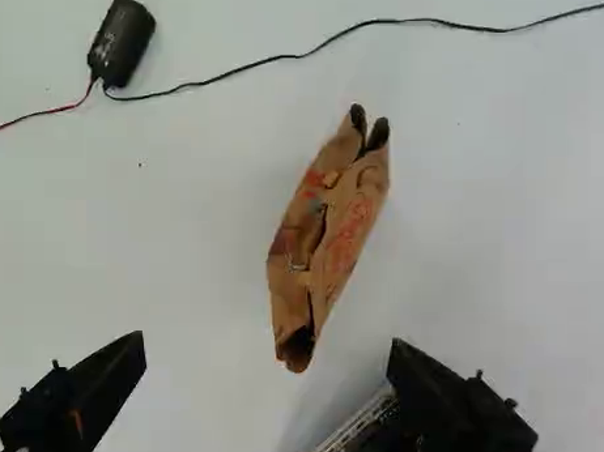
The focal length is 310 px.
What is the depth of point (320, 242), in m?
0.449
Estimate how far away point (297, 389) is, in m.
0.818
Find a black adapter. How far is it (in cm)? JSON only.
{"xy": [124, 34], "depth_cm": 69.3}
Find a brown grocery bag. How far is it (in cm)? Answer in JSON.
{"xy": [341, 191], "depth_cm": 44.4}
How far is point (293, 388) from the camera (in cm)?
81.9
